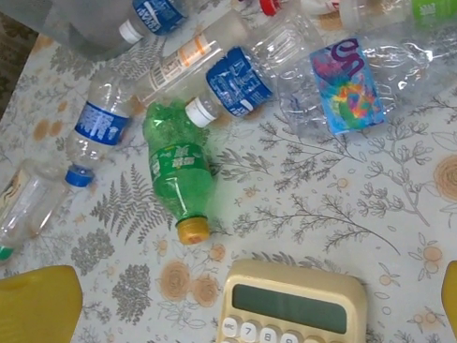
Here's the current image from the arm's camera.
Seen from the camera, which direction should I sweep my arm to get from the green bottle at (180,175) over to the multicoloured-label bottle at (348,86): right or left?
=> right
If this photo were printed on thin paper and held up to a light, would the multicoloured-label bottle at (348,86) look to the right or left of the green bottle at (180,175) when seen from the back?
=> left
